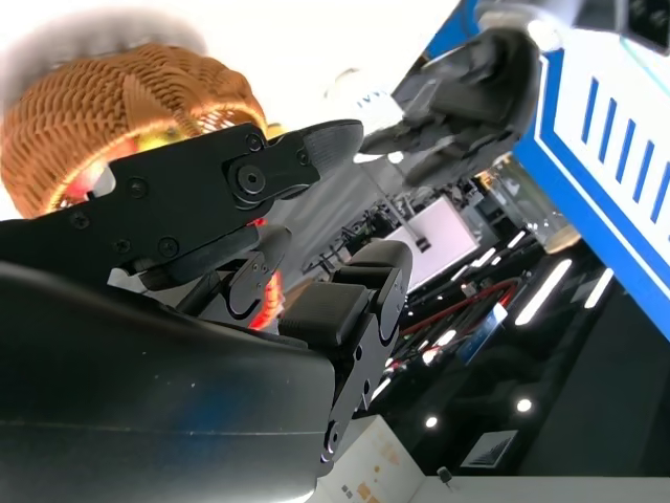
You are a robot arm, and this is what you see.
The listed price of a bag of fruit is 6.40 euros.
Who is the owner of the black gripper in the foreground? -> The photo does not show who owns the gripper, so I cannot tell.
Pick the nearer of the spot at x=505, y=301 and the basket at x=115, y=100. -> basket at x=115, y=100
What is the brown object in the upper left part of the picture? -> A wicker basket.
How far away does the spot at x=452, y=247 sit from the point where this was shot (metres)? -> 1.6
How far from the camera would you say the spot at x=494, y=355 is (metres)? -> 4.1
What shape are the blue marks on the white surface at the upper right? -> The blue marks are narrow, elongated bars.
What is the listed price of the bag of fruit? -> 6.40 euros.
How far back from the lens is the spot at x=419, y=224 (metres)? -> 1.7
